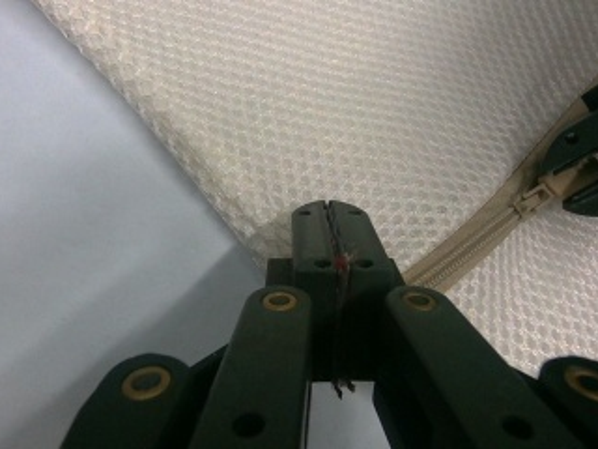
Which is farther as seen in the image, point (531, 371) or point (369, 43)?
point (369, 43)

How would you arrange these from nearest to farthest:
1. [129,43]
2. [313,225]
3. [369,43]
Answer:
[313,225] < [129,43] < [369,43]

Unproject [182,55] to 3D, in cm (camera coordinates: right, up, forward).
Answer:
(-3.4, 4.9, 11.7)

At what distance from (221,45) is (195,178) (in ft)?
0.143

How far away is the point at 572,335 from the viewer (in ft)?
0.389

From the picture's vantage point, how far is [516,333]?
0.350ft

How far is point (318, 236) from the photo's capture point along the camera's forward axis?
85 mm

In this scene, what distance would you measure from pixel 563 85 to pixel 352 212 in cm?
10.5

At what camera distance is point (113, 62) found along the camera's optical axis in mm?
111

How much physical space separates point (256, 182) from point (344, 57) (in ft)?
0.175

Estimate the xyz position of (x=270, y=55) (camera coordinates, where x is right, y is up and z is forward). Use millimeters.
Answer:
(-9, 52, 125)

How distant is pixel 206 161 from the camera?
109 millimetres

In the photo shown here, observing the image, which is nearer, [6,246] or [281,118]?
[6,246]

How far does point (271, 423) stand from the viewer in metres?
0.046

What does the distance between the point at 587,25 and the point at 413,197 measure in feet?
0.347

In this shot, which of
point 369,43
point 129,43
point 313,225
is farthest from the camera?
point 369,43

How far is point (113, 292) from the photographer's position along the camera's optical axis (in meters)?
0.099

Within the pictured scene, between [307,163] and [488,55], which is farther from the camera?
[488,55]

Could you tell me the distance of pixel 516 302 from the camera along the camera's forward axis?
0.119 m

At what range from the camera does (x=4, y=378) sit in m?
0.089

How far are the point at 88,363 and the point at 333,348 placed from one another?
0.059m

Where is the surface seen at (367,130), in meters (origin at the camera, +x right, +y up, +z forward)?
(0.021, 0.029, 0.124)

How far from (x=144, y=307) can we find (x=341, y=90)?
85 millimetres
